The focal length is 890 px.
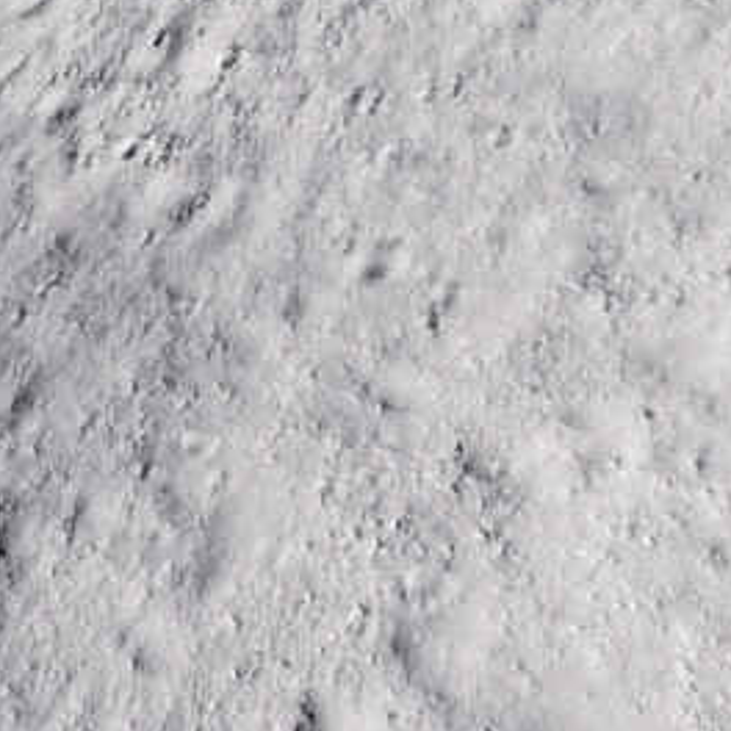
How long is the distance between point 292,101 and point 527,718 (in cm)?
1102

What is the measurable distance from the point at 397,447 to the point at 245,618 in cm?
264

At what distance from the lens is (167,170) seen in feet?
49.6

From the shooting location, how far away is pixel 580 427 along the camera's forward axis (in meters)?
10.2

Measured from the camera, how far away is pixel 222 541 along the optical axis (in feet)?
33.1

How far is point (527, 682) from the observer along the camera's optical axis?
835 centimetres

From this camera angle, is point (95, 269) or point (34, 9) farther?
point (34, 9)

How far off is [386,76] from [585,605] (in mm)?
9841

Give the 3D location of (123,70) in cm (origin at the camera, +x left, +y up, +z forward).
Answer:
(495, 599, 1745)

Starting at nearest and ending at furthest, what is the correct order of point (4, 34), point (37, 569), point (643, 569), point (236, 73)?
point (643, 569) < point (37, 569) < point (236, 73) < point (4, 34)

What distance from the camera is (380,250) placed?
12781 mm

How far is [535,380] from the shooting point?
35.3 ft

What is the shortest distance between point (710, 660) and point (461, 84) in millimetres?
9671

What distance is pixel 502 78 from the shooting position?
577 inches

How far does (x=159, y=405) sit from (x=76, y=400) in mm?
1325

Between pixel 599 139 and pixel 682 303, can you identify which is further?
pixel 599 139

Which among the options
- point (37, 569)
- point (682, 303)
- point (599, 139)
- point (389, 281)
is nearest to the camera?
point (37, 569)

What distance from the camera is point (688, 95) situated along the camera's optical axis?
1341 centimetres

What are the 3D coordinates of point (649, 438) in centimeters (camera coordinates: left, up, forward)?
(-274, -76, 988)

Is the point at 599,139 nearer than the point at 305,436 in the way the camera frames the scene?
No

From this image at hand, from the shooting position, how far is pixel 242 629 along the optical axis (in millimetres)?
9293

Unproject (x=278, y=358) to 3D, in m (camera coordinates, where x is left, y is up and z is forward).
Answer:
(1.23, 0.09, 11.89)

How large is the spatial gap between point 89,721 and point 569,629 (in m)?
4.82
